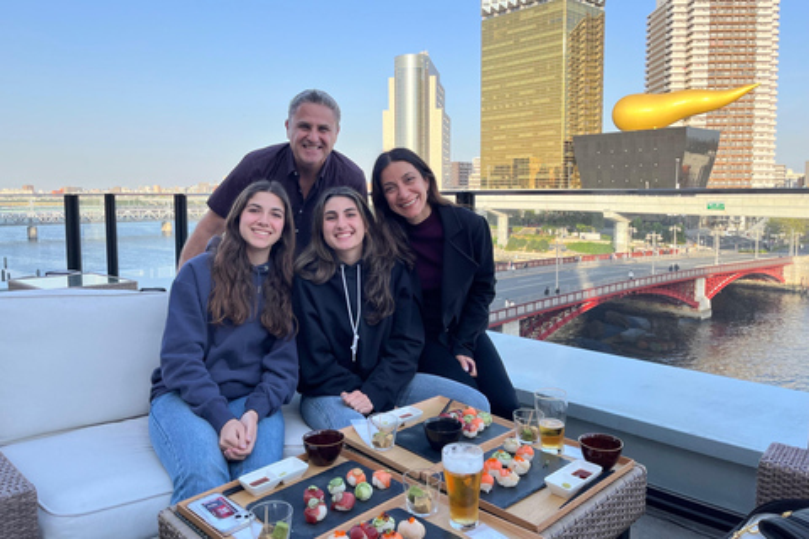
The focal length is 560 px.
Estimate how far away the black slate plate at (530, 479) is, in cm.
122.0
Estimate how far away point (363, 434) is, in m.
1.49
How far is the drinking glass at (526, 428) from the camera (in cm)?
143.3
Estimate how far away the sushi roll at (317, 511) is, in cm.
106.4
